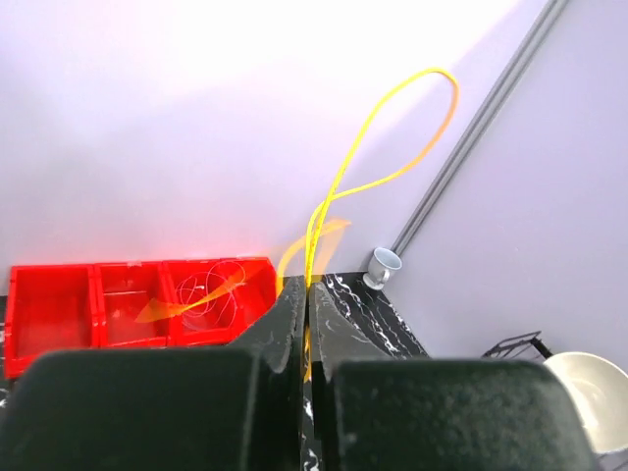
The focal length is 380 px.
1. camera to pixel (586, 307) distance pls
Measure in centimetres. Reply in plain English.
The estimated depth of pixel (586, 307) from the camera is 73.5 cm.
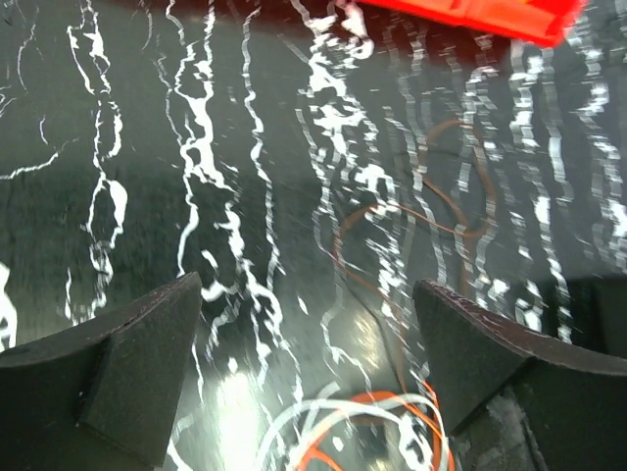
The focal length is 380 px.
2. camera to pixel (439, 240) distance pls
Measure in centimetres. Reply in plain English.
The estimated depth of pixel (439, 240) from the camera is 31.6 cm.
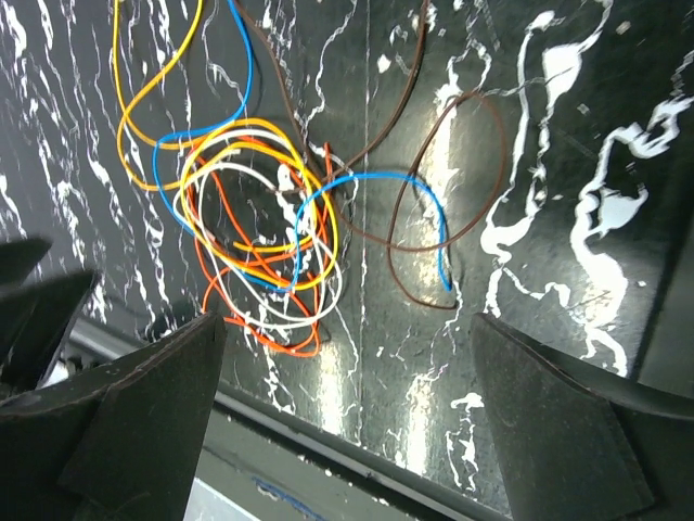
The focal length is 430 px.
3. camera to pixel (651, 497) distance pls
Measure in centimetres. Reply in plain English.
The estimated depth of pixel (651, 497) from the camera is 6.3 cm.
